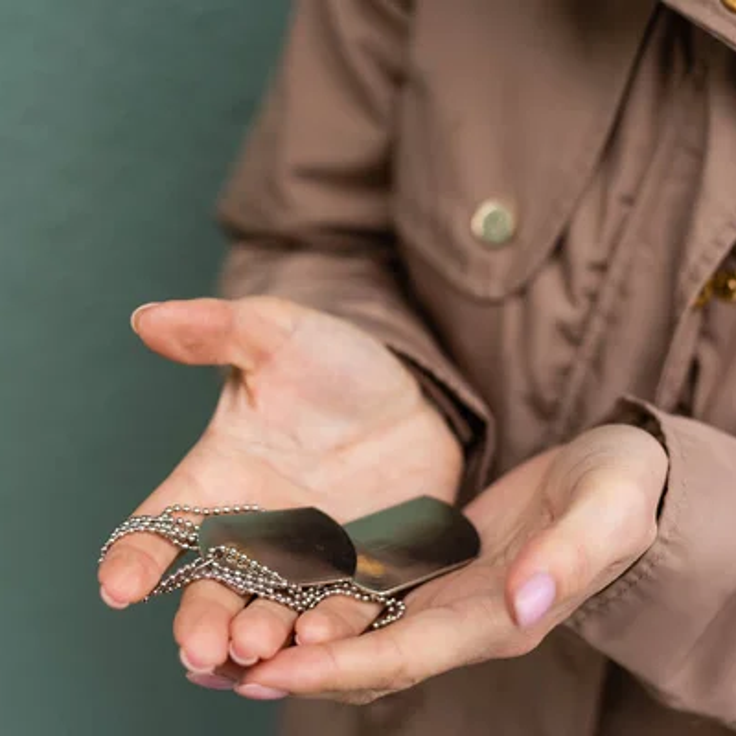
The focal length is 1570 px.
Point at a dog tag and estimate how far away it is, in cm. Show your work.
Position in the image: (286, 543)
Edges: (201, 527), (354, 558)
Span in pixels = √((354 - 201)² + (558 - 527)²) = 156 px
Physical span ≈ 4.8 cm
Depth = focal length · physical span / span in pixels = 1570 · 4.8 / 156 = 48.3 cm
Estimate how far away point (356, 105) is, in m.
0.581
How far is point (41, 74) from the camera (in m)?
0.657
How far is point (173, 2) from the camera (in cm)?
66.5
